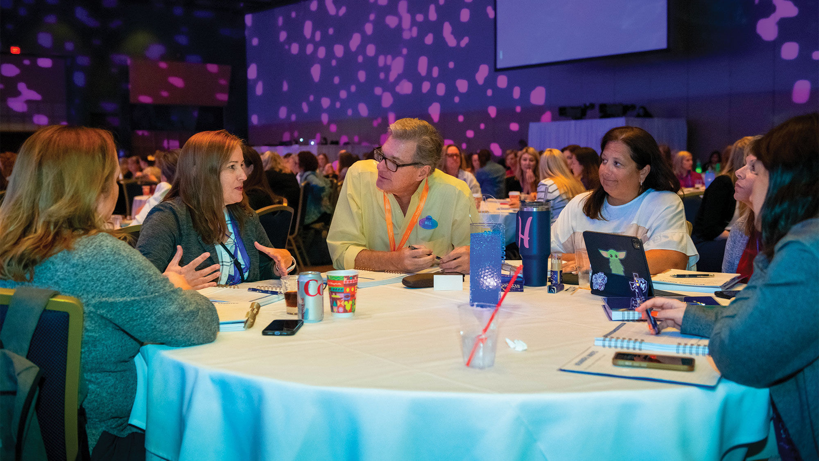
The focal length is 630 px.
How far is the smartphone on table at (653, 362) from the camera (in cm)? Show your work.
Edge pixels: (612, 358), (694, 364)
Physical span ≈ 16.1 cm
Span in the image = √((694 − 612)² + (364 − 358)²) = 82 px
Depth = focal length × physical span / span in the image = 630 × 16.1 / 82 = 123.7 cm
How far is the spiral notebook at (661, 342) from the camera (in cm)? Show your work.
Edge pixels: (594, 339), (708, 349)
Physical span ≈ 24.7 cm
Span in the image = √((708 − 594)² + (349 − 339)²) = 114 px
Depth = focal length × physical span / span in the image = 630 × 24.7 / 114 = 136.5 cm
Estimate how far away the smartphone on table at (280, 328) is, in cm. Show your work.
Edge pixels: (262, 334), (303, 322)
Physical span ≈ 10.4 cm
Span in the image = √((303 − 262)² + (334 − 322)²) = 43 px
Depth = focal length × physical span / span in the image = 630 × 10.4 / 43 = 152.4 cm
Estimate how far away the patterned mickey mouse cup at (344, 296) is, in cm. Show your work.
Edge pixels: (342, 270), (342, 317)
Physical span ≈ 12.5 cm
Span in the image = 317 − 270 = 47 px
Depth = focal length × physical span / span in the image = 630 × 12.5 / 47 = 167.6 cm
